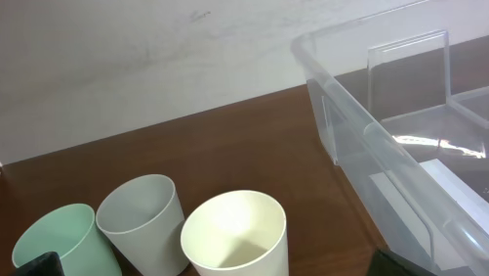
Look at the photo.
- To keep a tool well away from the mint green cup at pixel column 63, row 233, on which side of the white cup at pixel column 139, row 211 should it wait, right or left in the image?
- Right
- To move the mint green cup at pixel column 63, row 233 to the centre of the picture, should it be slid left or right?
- Right
